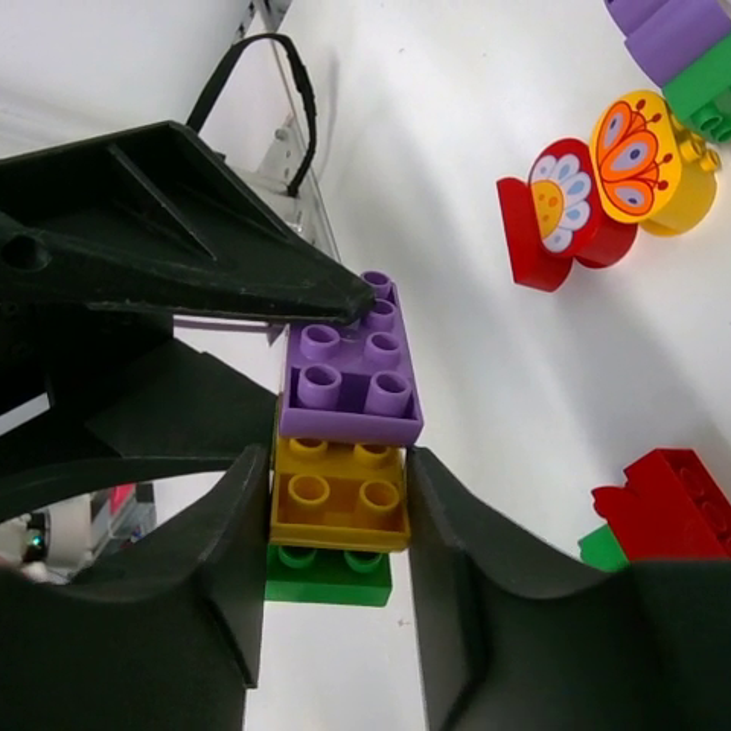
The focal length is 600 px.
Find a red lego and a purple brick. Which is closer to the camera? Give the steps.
Red lego: pixel (669, 513), depth ≈ 24.5 cm
Purple brick: pixel (351, 392), depth ≈ 14.2 cm
Compare the depths: 14.2 < 24.5
Answer: purple brick
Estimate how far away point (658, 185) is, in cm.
26.0
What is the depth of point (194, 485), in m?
0.744
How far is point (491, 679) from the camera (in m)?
0.063
